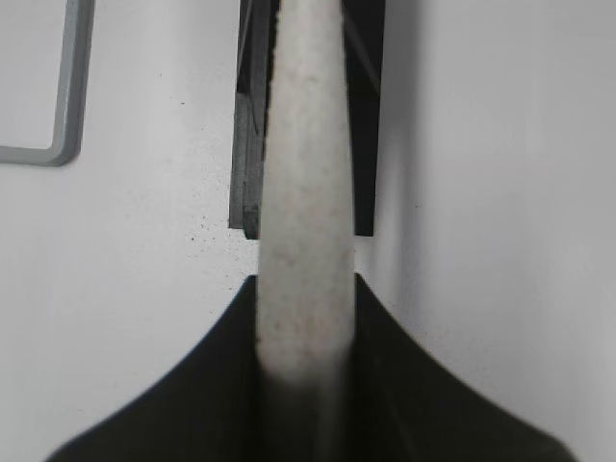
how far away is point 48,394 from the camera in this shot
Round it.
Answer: That's 26 centimetres.
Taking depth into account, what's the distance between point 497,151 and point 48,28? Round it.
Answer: That's roughly 25 centimetres.
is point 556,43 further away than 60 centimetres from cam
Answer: nope
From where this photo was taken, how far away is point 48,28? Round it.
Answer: I'd estimate 26 centimetres.
